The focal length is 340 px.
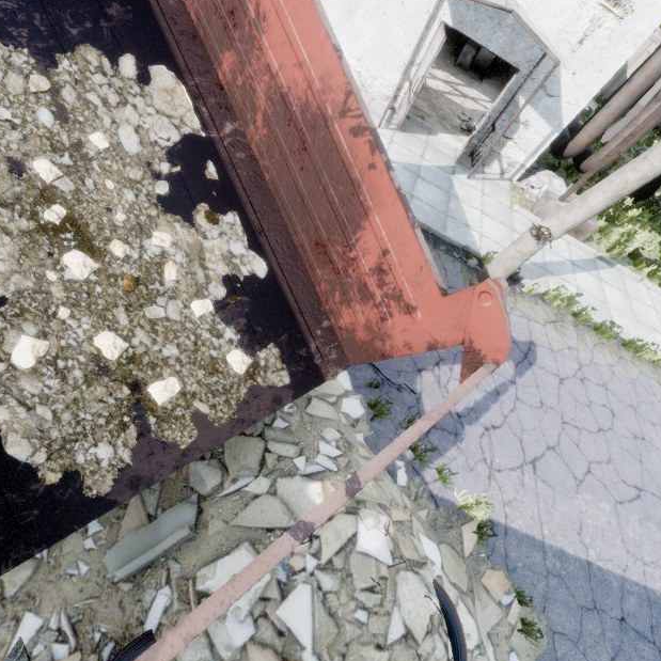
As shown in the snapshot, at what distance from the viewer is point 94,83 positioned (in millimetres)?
2731

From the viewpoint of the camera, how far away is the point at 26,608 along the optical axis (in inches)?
110

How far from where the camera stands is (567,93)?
29.9 feet

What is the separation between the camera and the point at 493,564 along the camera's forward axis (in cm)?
446

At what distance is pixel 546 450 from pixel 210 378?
5769mm

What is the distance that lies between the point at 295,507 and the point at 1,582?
2496mm

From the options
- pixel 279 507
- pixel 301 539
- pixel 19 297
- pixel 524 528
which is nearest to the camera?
pixel 301 539

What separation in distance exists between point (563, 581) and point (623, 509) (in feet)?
6.67

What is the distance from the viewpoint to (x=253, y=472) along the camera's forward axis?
11.9 feet

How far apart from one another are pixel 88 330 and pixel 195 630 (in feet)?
6.70

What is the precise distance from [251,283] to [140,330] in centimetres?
100

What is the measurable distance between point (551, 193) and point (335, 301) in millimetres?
9977

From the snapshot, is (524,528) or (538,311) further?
(538,311)

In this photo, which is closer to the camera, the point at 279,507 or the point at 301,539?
the point at 301,539

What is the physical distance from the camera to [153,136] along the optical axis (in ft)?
9.49

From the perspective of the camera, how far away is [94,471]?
2.23 meters

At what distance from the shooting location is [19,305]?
7.24 feet

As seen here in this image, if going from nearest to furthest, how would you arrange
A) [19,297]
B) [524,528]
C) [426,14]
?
[19,297]
[524,528]
[426,14]

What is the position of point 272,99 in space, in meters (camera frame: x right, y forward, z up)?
(-0.49, 2.94, 1.96)

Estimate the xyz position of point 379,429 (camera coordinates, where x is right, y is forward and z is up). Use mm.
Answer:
(689, 4800, -1404)

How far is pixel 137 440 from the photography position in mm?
2419

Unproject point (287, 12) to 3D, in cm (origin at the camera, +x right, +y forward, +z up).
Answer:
(-31, 248, 228)

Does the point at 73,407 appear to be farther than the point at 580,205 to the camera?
No
